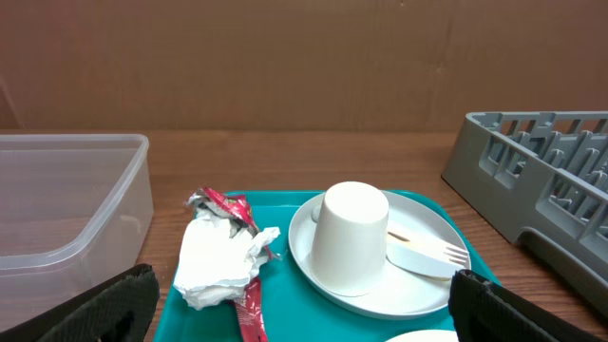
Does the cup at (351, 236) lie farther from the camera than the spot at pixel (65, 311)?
Yep
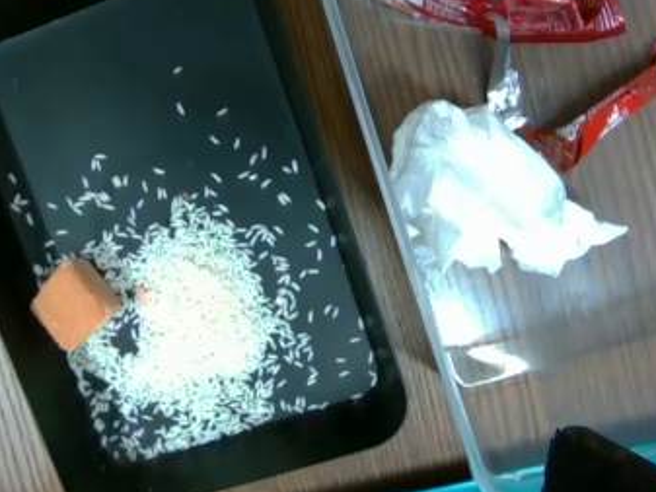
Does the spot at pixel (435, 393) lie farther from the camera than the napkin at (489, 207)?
Yep
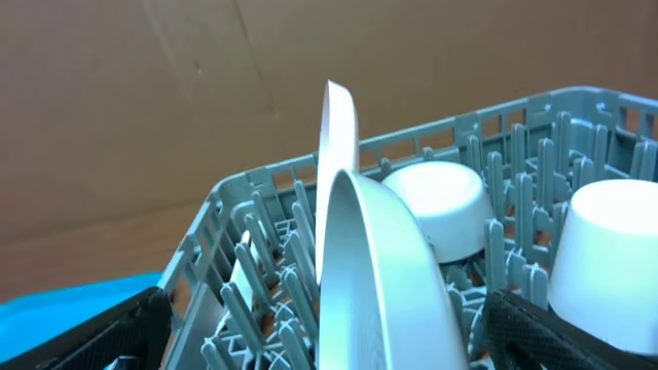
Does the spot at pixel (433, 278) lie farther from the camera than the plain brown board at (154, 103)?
Nope
